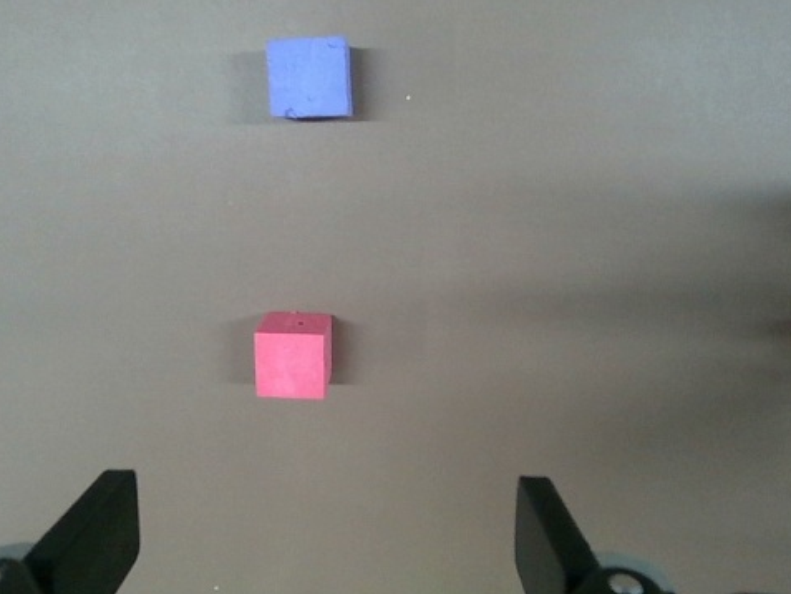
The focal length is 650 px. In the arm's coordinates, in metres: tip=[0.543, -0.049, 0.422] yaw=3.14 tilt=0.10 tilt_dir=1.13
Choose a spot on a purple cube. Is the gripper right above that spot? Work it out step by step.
Purple cube: at (309, 80)
Where the gripper would land: (377, 254)
Gap right in the picture ≈ -0.047 m
Gap up in the picture ≈ 0.147 m
Picture right, in the arm's axes = (cos(yaw), sin(yaw)) = (cos(3.14), sin(3.14)) = (-1.000, 0.002)
Picture up, in the arm's axes = (-sin(yaw), cos(yaw)) = (-0.002, -1.000)
Move = gap right * picture right + gap up * picture up = -0.047 * (-1.000, 0.002) + 0.147 * (-0.002, -1.000) = (0.047, -0.147) m
Target = tip + move = (0.543, -0.049) + (0.047, -0.147) = (0.590, -0.196) m
Length of the move = sqrt(0.047^2 + (-0.147)^2) = 0.154 m
Lined up (within 0.02 m)? 0.154 >= 0.02, so no
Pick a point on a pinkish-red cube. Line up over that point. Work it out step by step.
Pinkish-red cube: at (291, 340)
Where the gripper would land: (377, 254)
Gap right in the picture ≈ -0.072 m
Gap up in the picture ≈ -0.064 m
Picture right, in the arm's axes = (cos(yaw), sin(yaw)) = (cos(3.14), sin(3.14)) = (-1.000, 0.002)
Picture up, in the arm's axes = (-sin(yaw), cos(yaw)) = (-0.002, -1.000)
Move = gap right * picture right + gap up * picture up = -0.072 * (-1.000, 0.002) + (-0.064) * (-0.002, -1.000) = (0.072, 0.064) m
Target = tip + move = (0.543, -0.049) + (0.072, 0.064) = (0.615, 0.015) m
Length of the move = sqrt(0.072^2 + 0.064^2) = 0.096 m
Lined up already (within 0.02 m)? 0.096 >= 0.02, so no
